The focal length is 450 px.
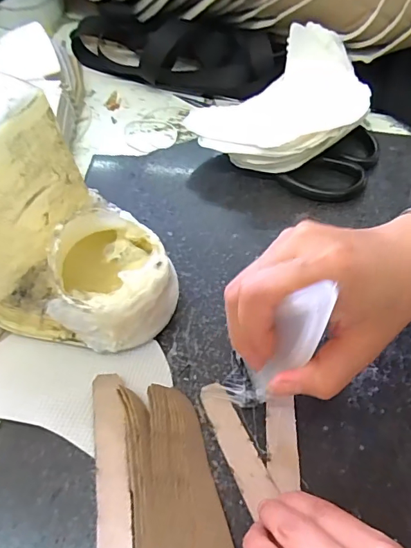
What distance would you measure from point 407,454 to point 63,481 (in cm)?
21.4

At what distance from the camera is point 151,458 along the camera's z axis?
9.99 inches

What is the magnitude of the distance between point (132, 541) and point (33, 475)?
7.4 cm

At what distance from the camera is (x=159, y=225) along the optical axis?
1.208ft

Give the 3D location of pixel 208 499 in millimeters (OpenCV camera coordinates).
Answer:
(2, 131, 251)

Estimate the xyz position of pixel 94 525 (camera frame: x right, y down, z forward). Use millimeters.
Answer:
(-64, 145, 249)

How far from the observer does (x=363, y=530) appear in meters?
0.192

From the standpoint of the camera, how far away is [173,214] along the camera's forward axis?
0.377m

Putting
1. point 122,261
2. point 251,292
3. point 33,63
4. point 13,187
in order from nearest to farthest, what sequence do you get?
point 251,292 → point 13,187 → point 122,261 → point 33,63

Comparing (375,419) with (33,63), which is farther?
(33,63)

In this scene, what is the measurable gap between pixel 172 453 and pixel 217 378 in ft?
0.198

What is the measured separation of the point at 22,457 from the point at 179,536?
0.108m

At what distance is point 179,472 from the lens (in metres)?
0.253

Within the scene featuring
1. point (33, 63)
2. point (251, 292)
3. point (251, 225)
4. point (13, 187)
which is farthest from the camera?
point (33, 63)

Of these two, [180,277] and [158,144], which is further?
[158,144]

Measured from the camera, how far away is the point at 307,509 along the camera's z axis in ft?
0.720

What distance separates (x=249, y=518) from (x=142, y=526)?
6.3 cm

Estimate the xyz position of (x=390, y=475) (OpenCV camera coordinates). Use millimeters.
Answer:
(116, 126, 266)

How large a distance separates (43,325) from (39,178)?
92mm

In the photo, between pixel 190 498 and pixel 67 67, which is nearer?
pixel 190 498

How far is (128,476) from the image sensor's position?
25.9 centimetres

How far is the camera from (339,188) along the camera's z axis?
385 mm

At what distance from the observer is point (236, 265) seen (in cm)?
34.6
